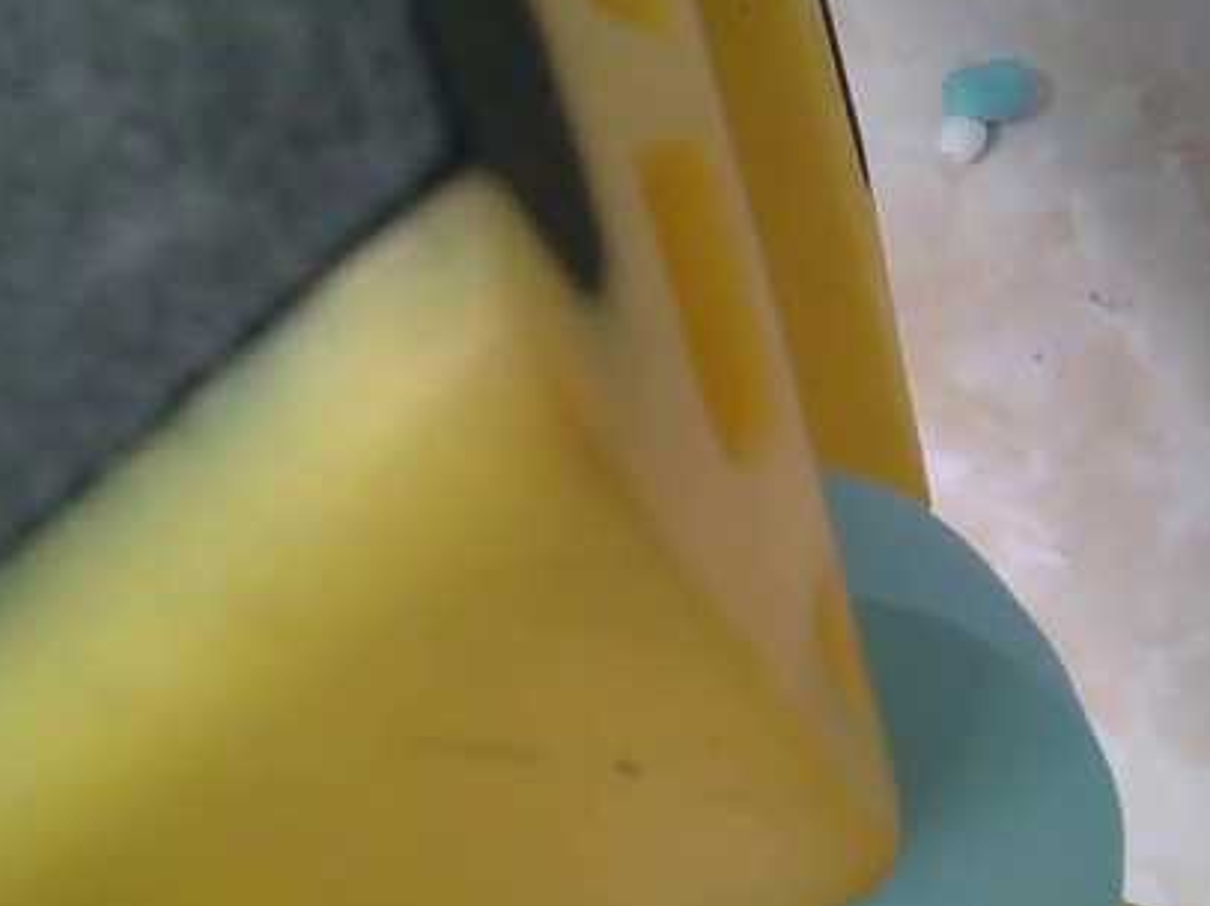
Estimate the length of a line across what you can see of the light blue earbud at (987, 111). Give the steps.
Physical span ≈ 2.3 cm
Opposite edges: (943, 111), (1032, 111)
Span in the image = 1032 - 943 = 89 px
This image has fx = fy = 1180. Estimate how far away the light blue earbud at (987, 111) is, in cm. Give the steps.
Depth = focal length × physical span / span in the image = 1180 × 2.3 / 89 = 30.5 cm
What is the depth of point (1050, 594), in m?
0.266
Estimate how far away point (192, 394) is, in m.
0.033
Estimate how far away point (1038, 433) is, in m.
0.273
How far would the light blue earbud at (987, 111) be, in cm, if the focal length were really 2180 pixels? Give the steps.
Depth = focal length × physical span / span in the image = 2180 × 2.3 / 89 = 56.3 cm
